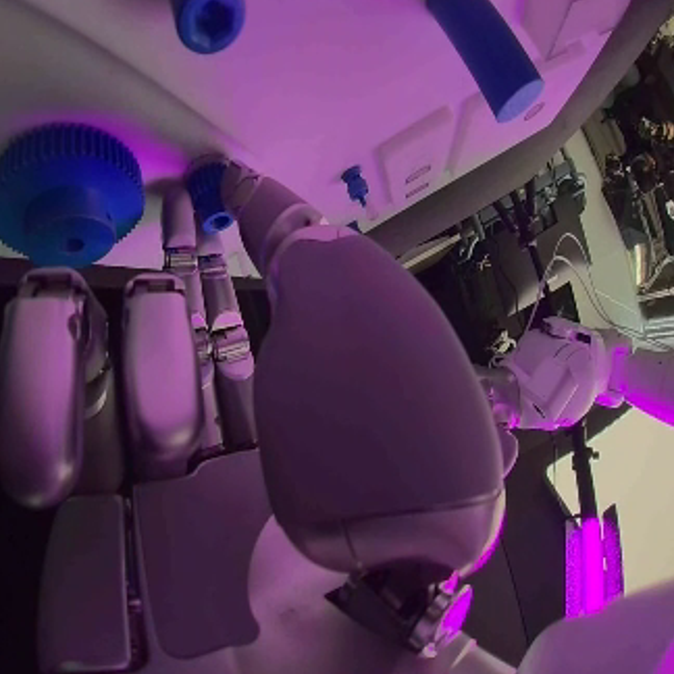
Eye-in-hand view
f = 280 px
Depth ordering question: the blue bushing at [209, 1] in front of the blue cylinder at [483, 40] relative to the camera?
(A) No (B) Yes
(B)
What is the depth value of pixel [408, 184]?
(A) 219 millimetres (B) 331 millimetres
(A)
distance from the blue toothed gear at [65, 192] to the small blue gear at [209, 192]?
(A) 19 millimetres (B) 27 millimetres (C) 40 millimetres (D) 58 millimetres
(D)
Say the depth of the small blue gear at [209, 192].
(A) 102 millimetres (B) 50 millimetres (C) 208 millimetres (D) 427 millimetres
(A)
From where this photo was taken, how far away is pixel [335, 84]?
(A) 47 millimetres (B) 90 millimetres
(B)
